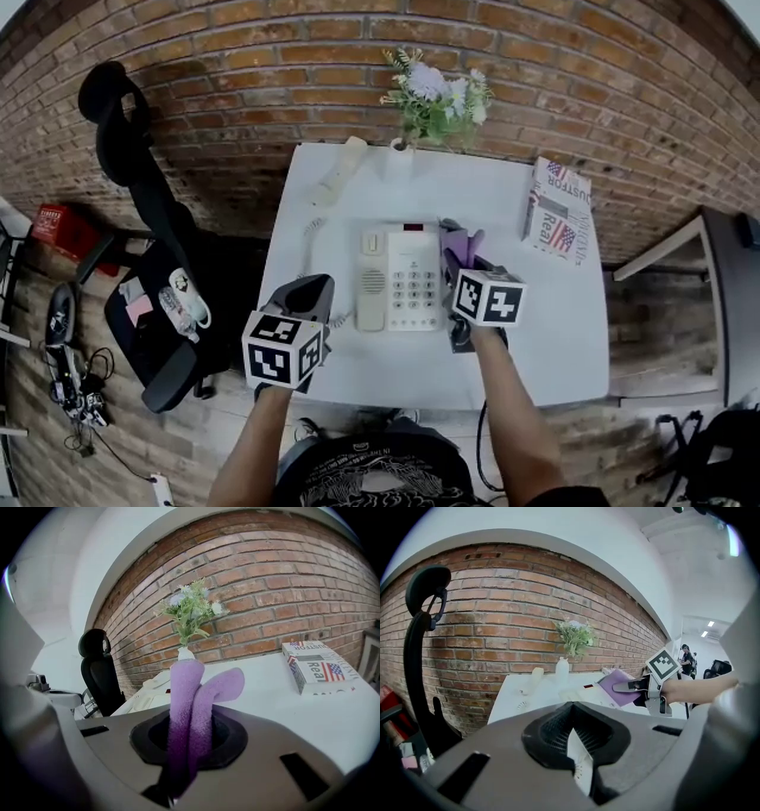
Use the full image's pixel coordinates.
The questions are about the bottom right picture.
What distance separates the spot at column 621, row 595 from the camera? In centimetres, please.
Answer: 59.7 cm
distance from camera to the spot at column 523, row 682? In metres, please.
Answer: 0.368 m
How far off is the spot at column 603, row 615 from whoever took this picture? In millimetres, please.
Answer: 569 mm
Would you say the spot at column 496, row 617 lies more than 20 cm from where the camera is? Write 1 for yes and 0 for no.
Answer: 1
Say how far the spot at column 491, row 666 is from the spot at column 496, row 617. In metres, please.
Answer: 0.242 m
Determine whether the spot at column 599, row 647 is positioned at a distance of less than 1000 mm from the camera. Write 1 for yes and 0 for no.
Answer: 1
